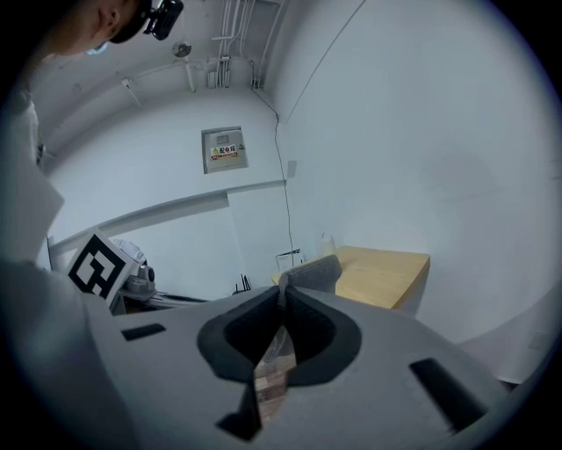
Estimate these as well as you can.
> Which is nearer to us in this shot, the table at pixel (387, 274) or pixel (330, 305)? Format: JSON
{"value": "pixel (330, 305)"}
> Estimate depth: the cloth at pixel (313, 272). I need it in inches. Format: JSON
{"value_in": 4.9}
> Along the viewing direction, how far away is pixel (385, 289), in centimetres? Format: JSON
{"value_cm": 34.7}
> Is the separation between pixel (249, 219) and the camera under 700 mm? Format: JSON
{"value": false}
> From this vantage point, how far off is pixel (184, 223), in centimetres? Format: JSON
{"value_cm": 120.3}
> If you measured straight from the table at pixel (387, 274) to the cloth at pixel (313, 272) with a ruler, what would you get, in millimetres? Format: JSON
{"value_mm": 521}
